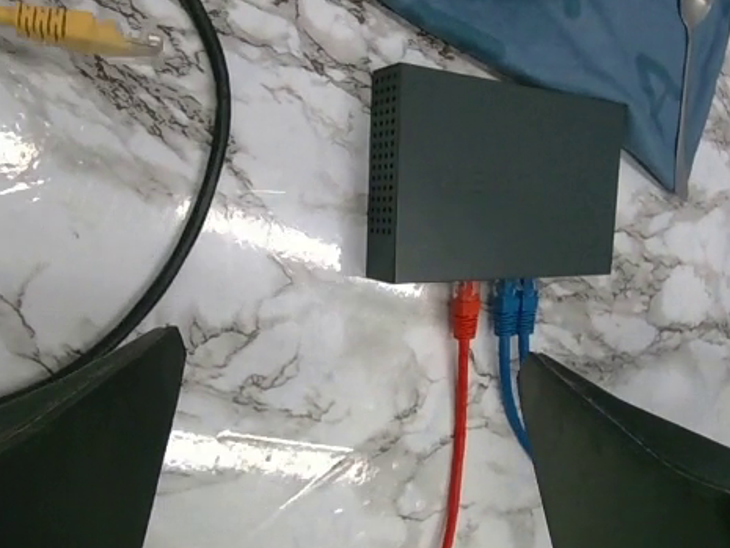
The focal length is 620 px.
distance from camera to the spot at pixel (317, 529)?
Depth: 303mm.
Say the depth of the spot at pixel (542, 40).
It's 330mm away.
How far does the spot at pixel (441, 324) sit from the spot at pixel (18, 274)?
Somewhere around 201mm.
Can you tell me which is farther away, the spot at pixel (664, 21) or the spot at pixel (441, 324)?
The spot at pixel (664, 21).
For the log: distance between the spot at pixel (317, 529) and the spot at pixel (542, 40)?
Somewhere around 280mm.
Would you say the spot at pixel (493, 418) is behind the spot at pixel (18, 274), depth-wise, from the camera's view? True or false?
True
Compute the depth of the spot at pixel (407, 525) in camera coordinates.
The spot at pixel (407, 525) sits about 333mm away.
